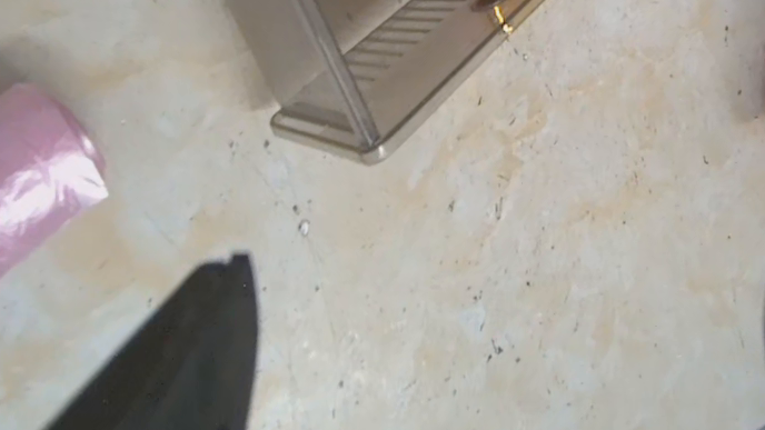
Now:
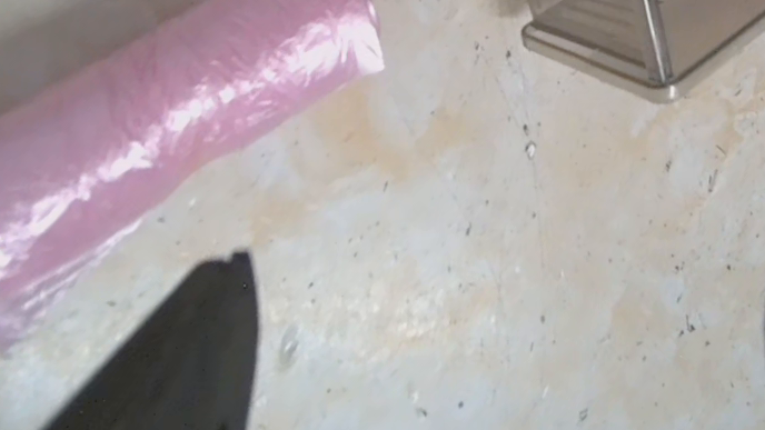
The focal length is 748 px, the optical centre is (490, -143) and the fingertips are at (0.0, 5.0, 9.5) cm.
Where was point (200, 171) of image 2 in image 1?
out of view
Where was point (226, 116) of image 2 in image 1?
out of view
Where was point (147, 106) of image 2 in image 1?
out of view
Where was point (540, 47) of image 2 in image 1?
[284, 132]
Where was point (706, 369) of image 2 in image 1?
[521, 384]
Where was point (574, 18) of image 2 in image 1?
[309, 100]
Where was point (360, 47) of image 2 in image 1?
[78, 181]
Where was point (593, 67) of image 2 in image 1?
[322, 143]
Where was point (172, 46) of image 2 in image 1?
out of view
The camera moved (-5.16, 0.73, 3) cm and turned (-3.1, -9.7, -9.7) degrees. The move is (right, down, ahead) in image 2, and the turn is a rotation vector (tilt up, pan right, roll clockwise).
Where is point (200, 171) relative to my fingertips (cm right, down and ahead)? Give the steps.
Match in image 1: out of view, so can't triangulate
Depth by eye ≈ 18.9 cm
Right of the camera ≈ -7.4 cm
Down from the camera ≈ 7.4 cm
From the fingertips = (right, down, depth) - fingertips = (-7.4, 7.4, 18.9) - (0.0, 5.0, 9.5) = (-7.4, 2.4, 9.4) cm
Would closing now pinch that exact spot? no
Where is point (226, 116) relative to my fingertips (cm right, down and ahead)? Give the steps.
Match in image 1: out of view, so can't triangulate
Depth by eye ≈ 16.6 cm
Right of the camera ≈ -5.9 cm
Down from the camera ≈ 5.4 cm
From the fingertips = (right, down, depth) - fingertips = (-5.9, 5.4, 16.6) - (0.0, 5.0, 9.5) = (-5.9, 0.4, 7.1) cm
Would closing now pinch that exact spot? no
